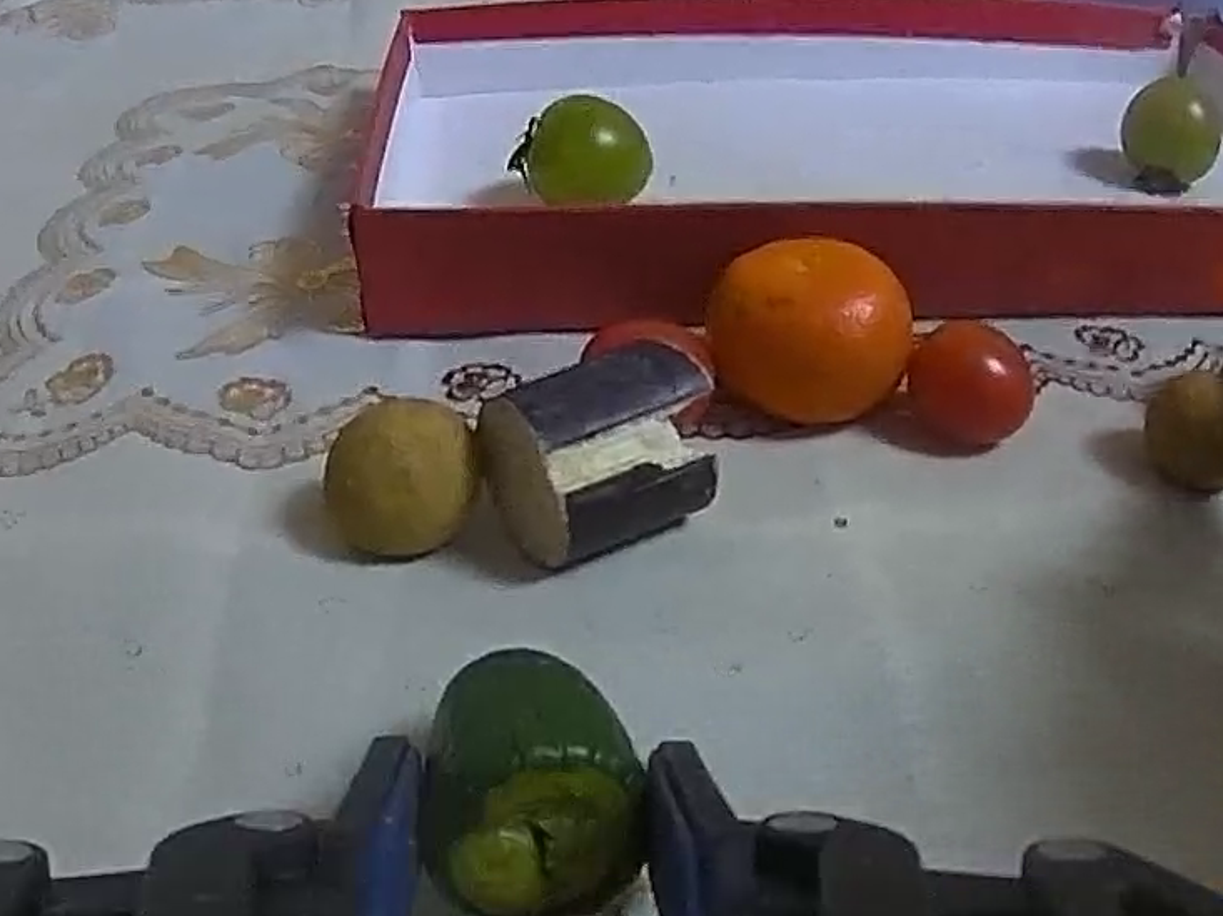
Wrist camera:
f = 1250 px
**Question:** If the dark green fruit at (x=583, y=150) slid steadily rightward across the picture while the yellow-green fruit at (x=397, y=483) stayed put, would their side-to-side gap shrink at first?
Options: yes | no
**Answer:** no

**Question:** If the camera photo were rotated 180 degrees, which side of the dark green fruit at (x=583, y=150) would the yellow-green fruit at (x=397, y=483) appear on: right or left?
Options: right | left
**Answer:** right

